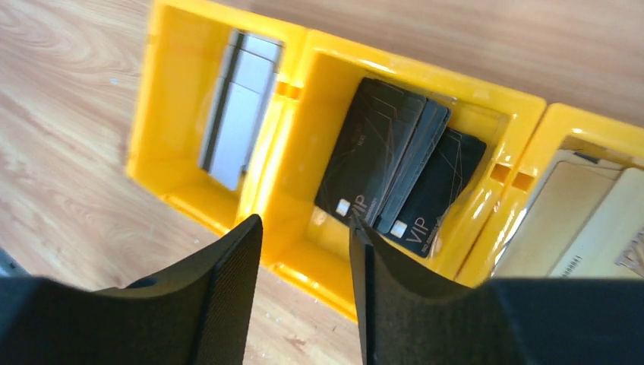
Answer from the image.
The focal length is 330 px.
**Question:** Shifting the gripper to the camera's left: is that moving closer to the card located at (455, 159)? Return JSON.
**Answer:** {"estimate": "no"}

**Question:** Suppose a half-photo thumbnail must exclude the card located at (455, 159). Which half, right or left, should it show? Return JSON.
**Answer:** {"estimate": "left"}

